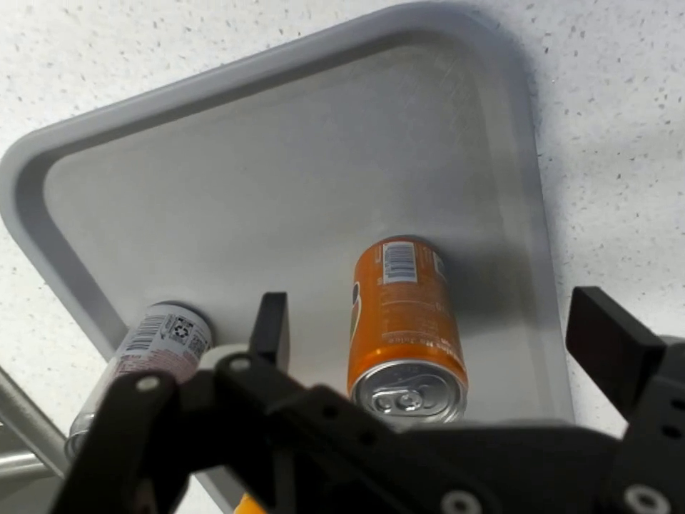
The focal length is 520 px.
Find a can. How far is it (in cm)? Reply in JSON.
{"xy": [407, 368], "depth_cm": 23.3}
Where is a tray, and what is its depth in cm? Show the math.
Pixel: (210, 193)
Endpoints: (42, 274), (542, 204)
Size in the image = sqrt((542 - 42)^2 + (274 - 204)^2) = 505 px
Physical size: about 30.6 cm
Depth = focal length * physical size / size in the image = 520 * 30.6 / 505 = 31.5 cm
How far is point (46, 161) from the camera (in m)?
0.302
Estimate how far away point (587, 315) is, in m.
0.148
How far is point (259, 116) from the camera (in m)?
0.283
